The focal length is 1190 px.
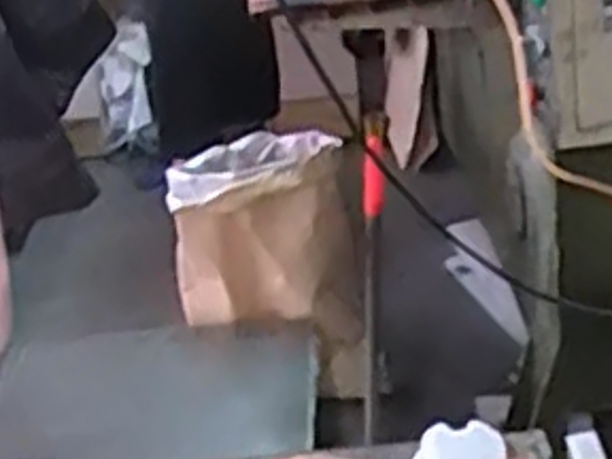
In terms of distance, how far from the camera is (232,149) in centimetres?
246.3

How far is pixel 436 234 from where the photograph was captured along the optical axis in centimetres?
272.4

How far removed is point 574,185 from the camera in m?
1.855

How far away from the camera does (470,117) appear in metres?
2.878

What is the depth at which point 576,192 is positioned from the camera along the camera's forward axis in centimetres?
186.8

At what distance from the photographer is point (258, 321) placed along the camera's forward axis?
233.9 centimetres

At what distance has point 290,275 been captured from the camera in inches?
90.40

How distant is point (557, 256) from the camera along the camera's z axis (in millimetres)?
1983

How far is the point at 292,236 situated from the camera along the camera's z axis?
2245mm
